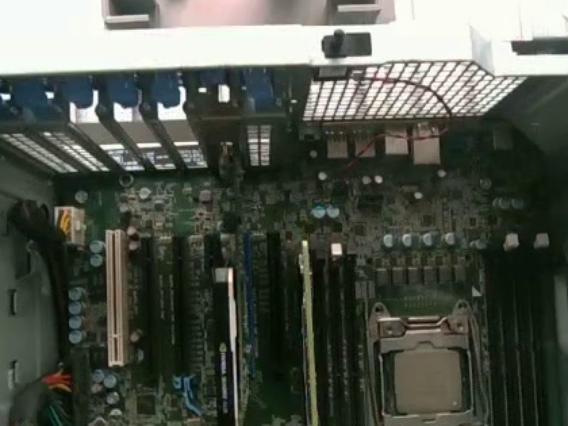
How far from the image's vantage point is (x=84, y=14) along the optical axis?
39.4 centimetres

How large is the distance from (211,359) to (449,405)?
15.6 cm

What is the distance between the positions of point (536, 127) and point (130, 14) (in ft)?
0.899

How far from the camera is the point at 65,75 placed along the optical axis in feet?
0.702

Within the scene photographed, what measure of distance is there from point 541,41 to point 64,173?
28.1 centimetres

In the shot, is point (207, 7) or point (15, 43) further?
point (207, 7)

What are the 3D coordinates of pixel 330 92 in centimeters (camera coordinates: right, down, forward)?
(2.4, -6.2, 28.4)

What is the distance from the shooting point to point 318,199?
36.1 cm

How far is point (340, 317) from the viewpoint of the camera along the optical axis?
0.347 metres

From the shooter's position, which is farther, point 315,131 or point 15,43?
point 315,131

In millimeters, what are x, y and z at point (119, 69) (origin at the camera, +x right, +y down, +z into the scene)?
(-64, -55, 213)

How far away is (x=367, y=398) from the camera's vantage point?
0.341m

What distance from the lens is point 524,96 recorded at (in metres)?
0.298

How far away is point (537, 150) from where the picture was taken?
371mm

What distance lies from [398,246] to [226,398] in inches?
6.07

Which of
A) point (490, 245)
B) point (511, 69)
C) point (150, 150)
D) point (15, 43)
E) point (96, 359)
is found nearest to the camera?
point (15, 43)

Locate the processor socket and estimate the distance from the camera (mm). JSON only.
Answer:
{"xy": [426, 379], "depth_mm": 337}

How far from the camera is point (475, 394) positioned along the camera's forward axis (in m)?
0.340
